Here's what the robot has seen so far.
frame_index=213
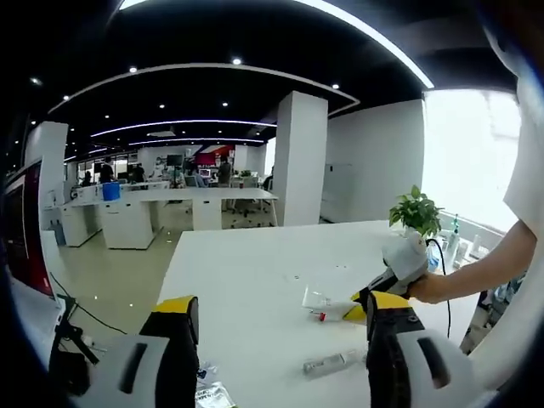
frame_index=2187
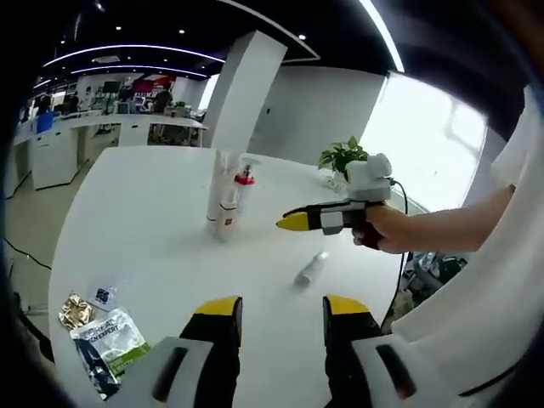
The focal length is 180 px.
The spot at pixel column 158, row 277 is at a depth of 22.4 centimetres.
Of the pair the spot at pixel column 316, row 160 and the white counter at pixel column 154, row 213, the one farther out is the spot at pixel column 316, row 160.
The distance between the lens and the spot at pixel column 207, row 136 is 249.1 centimetres.
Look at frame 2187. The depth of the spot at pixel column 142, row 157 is 57.1 centimetres.
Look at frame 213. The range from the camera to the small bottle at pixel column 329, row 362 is 26.3 centimetres.
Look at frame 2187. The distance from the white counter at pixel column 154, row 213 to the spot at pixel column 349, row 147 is 117.8 centimetres.
